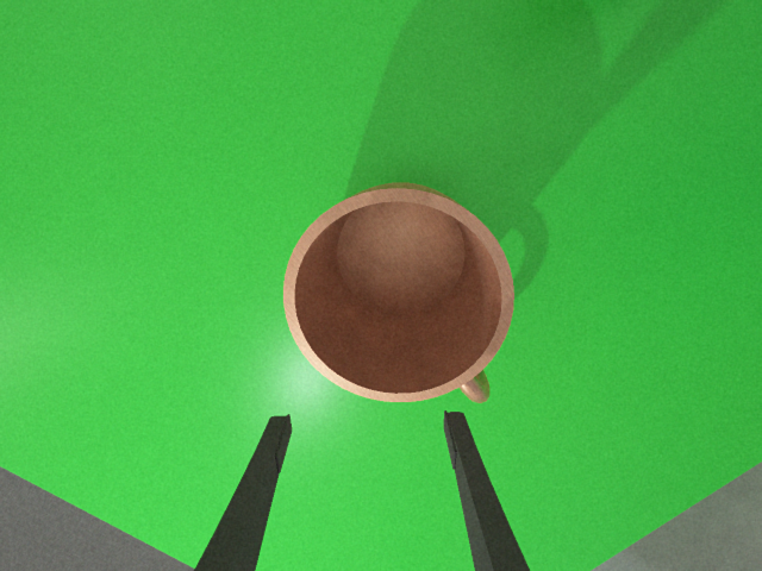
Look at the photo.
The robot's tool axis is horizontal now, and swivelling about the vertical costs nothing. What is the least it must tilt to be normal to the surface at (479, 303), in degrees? 1°.
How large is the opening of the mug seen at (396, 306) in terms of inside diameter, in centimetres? 8.8 cm.
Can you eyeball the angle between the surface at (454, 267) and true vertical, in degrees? 90°.
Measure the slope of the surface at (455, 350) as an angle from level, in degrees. 89°.
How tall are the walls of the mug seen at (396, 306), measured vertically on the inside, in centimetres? 8.4 cm.
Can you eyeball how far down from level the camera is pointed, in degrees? 70°.
